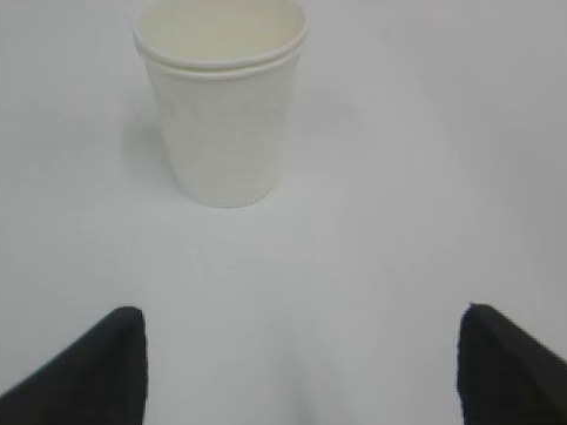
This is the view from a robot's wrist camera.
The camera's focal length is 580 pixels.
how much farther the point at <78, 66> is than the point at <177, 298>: 5 inches.
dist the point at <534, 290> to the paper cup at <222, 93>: 6 inches.
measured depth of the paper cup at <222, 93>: 9 inches.
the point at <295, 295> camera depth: 10 inches.
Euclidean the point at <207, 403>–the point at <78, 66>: 10 inches.
